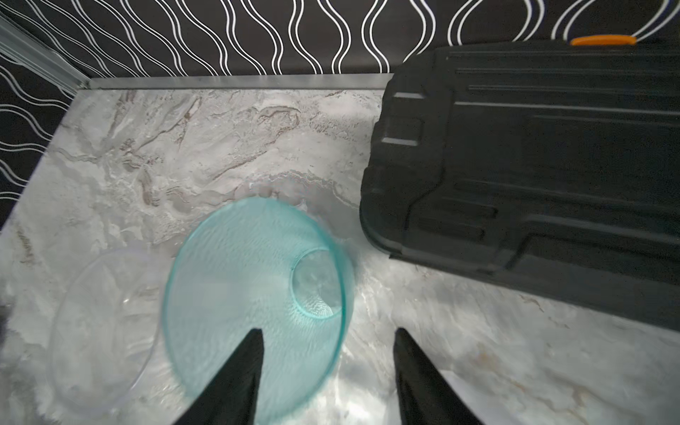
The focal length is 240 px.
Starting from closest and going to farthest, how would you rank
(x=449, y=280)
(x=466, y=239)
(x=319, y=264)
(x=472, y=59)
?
(x=466, y=239), (x=472, y=59), (x=449, y=280), (x=319, y=264)

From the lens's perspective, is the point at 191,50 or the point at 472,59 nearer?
the point at 472,59

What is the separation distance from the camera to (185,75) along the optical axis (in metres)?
0.359

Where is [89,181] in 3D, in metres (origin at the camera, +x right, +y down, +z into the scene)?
(-0.313, -0.032, 0.310)

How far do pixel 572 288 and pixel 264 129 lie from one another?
27.3 centimetres

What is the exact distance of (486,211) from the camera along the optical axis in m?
0.130

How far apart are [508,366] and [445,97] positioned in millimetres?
170

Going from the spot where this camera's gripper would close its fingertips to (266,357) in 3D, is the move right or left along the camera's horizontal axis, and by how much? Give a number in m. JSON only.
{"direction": "left", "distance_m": 0.050}

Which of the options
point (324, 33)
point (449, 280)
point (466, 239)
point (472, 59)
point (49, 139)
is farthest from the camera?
point (49, 139)

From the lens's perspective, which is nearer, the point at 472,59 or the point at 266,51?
the point at 472,59

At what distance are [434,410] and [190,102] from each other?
0.371 meters

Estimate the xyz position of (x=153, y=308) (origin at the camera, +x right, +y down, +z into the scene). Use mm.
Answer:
(-172, 92, 233)

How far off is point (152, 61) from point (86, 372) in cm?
36.5

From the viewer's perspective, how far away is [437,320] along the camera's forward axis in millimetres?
175

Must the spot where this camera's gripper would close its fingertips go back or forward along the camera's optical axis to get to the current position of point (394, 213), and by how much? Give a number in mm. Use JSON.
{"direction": "forward", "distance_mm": 47}

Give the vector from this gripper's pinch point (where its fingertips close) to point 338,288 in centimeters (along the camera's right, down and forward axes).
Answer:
(0.7, 1.2, 10.3)

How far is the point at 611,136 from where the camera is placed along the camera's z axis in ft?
0.409

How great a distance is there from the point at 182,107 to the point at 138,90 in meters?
0.102

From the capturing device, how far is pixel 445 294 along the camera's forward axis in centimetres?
17.9

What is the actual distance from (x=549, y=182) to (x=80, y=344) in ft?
1.342

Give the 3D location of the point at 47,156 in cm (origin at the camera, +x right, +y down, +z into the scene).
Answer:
(-41.2, -6.9, 34.7)

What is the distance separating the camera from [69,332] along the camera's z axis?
247 mm

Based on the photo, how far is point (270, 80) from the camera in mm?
297

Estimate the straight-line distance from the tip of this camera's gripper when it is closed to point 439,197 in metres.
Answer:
0.094

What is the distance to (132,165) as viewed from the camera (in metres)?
0.301

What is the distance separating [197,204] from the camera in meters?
0.259

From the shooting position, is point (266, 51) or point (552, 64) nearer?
point (552, 64)
